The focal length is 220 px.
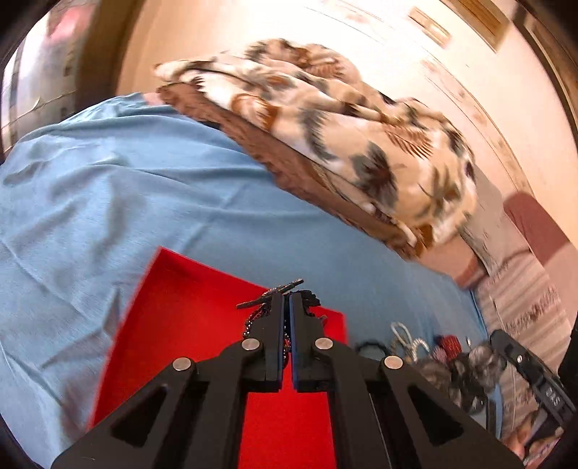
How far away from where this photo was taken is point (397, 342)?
12.97 inches

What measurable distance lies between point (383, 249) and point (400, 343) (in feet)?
0.834

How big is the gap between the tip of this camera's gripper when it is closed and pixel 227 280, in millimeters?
117

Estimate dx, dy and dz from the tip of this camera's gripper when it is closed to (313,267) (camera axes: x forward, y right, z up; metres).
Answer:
(0.224, 0.042, -0.004)

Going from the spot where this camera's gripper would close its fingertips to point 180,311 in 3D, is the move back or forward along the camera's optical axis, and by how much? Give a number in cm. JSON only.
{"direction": "forward", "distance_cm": 7.2}

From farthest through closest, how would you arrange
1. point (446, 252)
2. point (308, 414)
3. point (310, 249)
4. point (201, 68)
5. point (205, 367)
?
1. point (446, 252)
2. point (201, 68)
3. point (310, 249)
4. point (308, 414)
5. point (205, 367)

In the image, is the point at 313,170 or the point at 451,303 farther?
the point at 451,303

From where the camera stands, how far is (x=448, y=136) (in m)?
0.491

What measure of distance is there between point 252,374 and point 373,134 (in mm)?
493

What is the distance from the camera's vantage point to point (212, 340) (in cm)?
20.1

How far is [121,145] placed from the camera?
0.303 m

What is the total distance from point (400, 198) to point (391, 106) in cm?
36.5

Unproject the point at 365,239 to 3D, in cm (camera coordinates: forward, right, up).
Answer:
(50.5, 18.5, 0.8)

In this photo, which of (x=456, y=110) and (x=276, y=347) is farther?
(x=456, y=110)

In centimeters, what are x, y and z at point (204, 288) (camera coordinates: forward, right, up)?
(23.4, -9.3, -5.1)

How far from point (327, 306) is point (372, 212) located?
0.278m

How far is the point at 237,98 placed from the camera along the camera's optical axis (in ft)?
1.258

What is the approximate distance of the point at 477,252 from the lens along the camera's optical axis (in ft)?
1.863

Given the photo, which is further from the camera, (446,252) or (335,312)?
(446,252)

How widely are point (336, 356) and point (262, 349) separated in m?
0.027

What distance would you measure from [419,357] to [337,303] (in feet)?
0.713

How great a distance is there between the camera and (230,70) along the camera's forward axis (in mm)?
407

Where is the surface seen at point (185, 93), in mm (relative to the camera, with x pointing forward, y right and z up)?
(437, -266, 389)

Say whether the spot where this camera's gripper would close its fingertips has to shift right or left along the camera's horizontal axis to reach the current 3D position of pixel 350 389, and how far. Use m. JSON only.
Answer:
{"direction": "right", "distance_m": 0.019}

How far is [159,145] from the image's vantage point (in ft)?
1.147

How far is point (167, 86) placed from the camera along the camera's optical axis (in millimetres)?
471

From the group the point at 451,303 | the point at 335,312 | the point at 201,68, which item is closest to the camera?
the point at 335,312
